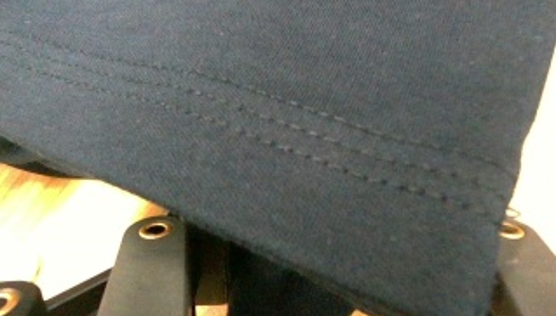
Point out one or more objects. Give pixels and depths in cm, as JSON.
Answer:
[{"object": "stitched hem", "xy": [274, 133], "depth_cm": 7.4}]

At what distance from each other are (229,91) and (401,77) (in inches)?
1.35

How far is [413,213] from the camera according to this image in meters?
0.063

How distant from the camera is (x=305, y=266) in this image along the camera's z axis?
0.208ft

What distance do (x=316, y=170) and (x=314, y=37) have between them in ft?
0.094

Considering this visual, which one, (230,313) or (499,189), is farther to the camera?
(230,313)

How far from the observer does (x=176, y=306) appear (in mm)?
60

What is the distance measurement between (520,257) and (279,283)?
0.048 meters

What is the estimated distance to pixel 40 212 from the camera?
110 mm

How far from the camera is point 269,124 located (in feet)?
0.245

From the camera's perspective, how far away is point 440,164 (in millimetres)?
65

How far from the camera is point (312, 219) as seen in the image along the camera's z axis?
0.066 metres

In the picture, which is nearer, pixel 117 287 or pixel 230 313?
pixel 117 287

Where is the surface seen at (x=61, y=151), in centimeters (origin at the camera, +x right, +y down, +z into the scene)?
(-4.7, -0.1, 8.2)

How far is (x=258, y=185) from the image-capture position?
7.0 centimetres

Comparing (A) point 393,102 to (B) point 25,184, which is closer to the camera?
(A) point 393,102

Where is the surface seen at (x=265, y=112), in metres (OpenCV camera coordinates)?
(-0.002, -0.009, 0.076)

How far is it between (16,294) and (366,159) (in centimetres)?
6.6
